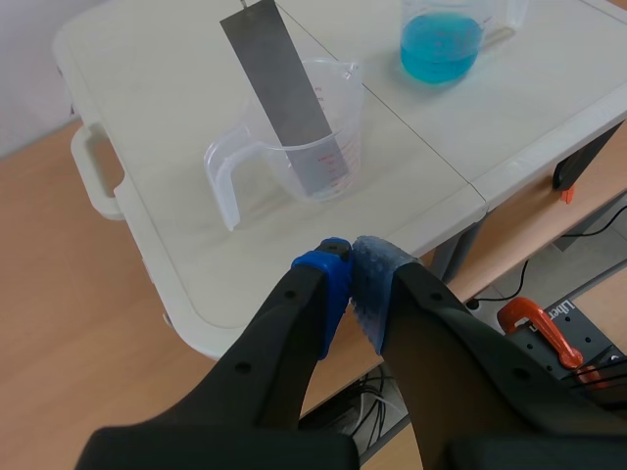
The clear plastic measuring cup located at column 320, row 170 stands 8 cm high.
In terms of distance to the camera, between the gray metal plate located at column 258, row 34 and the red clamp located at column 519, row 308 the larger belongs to the red clamp.
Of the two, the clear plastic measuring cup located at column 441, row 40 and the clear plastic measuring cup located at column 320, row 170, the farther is the clear plastic measuring cup located at column 441, row 40.
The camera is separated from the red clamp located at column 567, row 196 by 54 cm.
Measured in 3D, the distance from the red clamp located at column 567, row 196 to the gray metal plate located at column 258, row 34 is 49 cm.
